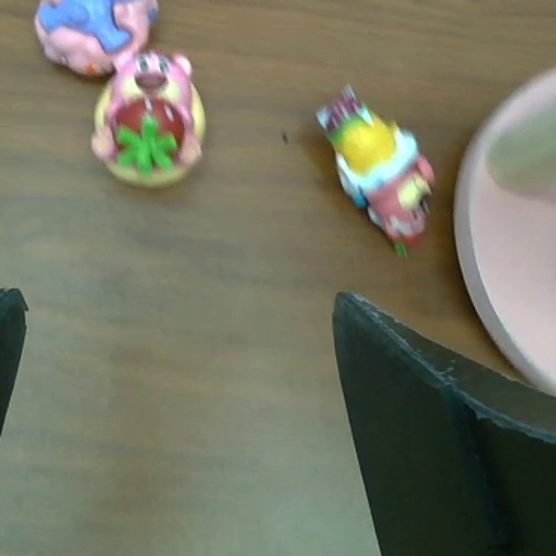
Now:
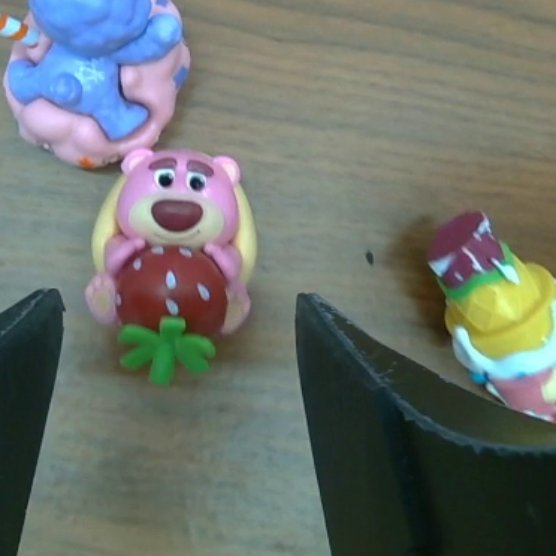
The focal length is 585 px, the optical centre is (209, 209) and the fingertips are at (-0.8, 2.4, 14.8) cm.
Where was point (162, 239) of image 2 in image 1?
[142, 93]
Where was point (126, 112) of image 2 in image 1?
[117, 33]
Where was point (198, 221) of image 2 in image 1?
[164, 83]
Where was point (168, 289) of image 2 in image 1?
[147, 110]
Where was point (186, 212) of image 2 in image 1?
[157, 80]
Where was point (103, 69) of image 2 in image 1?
[102, 3]
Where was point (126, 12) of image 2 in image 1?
out of view
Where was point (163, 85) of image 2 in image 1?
[140, 17]
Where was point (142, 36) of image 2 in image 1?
out of view
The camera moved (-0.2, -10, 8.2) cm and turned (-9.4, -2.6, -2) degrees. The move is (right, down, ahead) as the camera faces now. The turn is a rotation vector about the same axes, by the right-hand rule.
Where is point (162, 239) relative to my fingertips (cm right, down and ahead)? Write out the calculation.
In image 1: (142, 93)
Lens distortion: small
Without the rotation = (142, 93) rotated by (9.4, 2.6, 2) degrees = (172, -12)
Parallax in y = -12 − 239 = -251 px
Pixels from centre = -12 − 209 = -221 px
Depth = (focal length × move down − pixels from centre × move ahead) ÷ parallax = (585 × (-10) − (-221) × 8.2) ÷ (-251) = (-5850 − (-1812.2)) ÷ (-251) = -4037.8 ÷ (-251) = 16.1 cm
Right of the camera = (x − centre x) × depth ÷ focal length = (162 − 209) × 16.1 ÷ 585 = -1.3 cm
Down from the camera = (y − centre y) × depth ÷ focal length = (239 − 209) × 16.1 ÷ 585 = 0.8 cm
From the fingertips = (right, down, depth) − fingertips = (-1.3, 0.8, 16.1) − (-0.8, 2.4, 14.8) = (-0.5, -1.6, 1.3) cm
If I closed now, would that point be between the fingertips? no
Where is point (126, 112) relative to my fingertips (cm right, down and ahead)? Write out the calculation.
In image 1: (117, 33)
Lens distortion: small
Without the rotation = (117, 33) rotated by (9.4, 2.6, 2) degrees = (147, -80)
Parallax in y = -80 − 112 = -192 px
Pixels from centre = -80 − 209 = -289 px
Depth = (focal length × move down − pixels from centre × move ahead) ÷ parallax = (585 × (-10) − (-289) × 8.2) ÷ (-192) = (-5850 − (-2369.8)) ÷ (-192) = -3480.2 ÷ (-192) = 18.1 cm
Right of the camera = (x − centre x) × depth ÷ focal length = (126 − 209) × 18.1 ÷ 585 = -2.6 cm
Down from the camera = (y − centre y) × depth ÷ focal length = (112 − 209) × 18.1 ÷ 585 = -3.0 cm
From the fingertips = (right, down, depth) − fingertips = (-2.6, -3.0, 18.1) − (-0.8, 2.4, 14.8) = (-1.8, -5.4, 3.3) cm
If I closed now, would that point be between the fingertips? no
